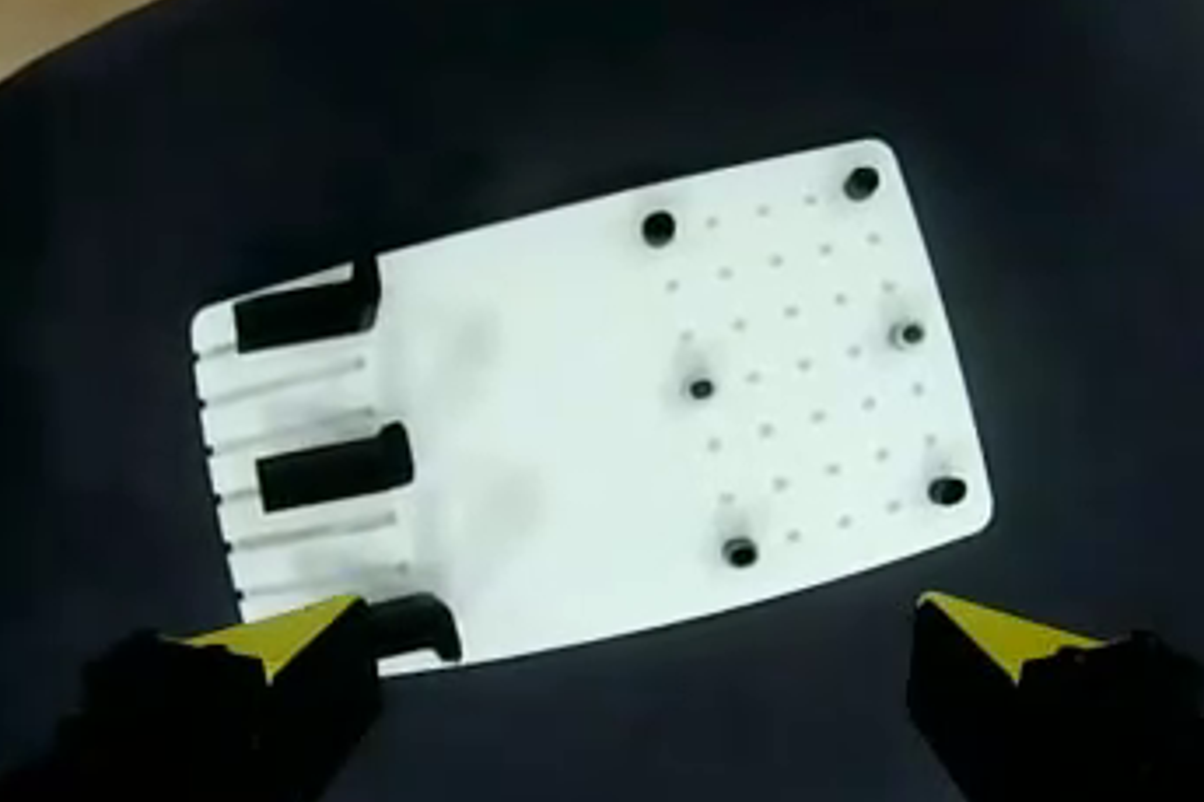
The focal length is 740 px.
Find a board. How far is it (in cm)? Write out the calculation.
Position in the image: (586, 411)
Endpoints: (532, 213), (637, 631)
Size in pixels = sqrt((637 - 532)^2 + (631 - 213)^2) = 431 px
Physical size ≈ 16.0 cm
Depth = focal length * physical size / size in pixels = 740 * 16.0 / 431 = 27.5 cm
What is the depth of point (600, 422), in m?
0.26
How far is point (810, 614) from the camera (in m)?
0.26
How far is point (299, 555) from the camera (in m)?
0.25
